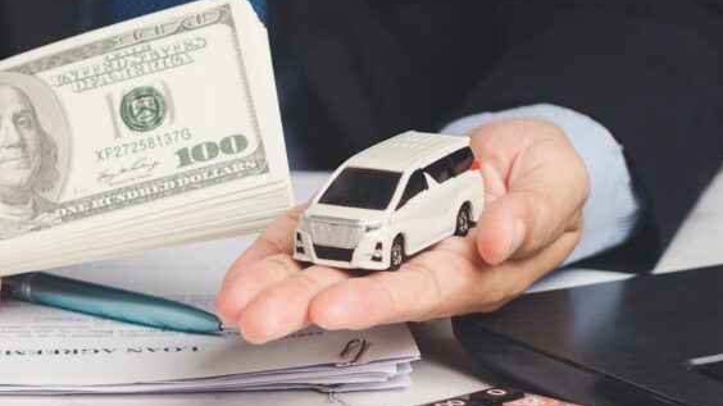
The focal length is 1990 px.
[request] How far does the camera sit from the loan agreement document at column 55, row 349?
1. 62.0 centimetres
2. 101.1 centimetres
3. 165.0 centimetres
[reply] 1.
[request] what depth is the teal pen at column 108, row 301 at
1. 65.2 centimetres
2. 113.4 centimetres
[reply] 1.
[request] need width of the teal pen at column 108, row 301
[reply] 1.0 centimetres
